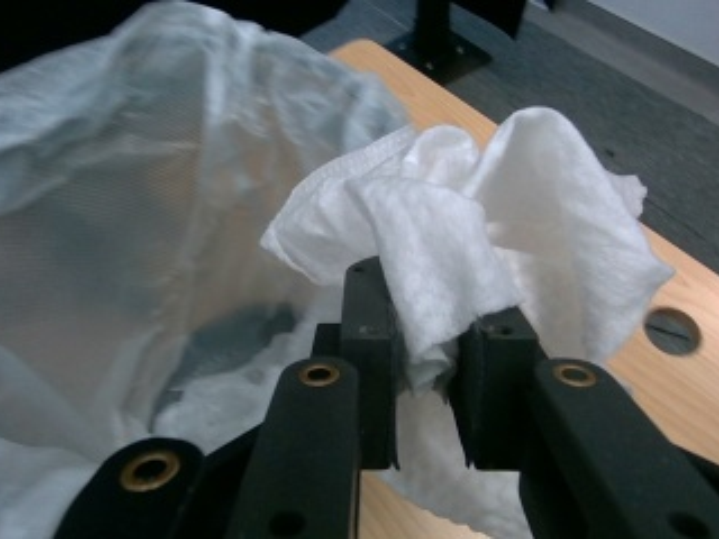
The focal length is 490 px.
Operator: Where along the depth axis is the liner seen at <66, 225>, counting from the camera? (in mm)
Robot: 302 millimeters.
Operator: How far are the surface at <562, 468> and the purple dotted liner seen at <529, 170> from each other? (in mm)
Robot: I can't find the purple dotted liner in this picture.
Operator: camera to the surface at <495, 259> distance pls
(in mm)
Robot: 91 millimeters.
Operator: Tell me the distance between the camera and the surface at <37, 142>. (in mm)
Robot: 254 millimeters.
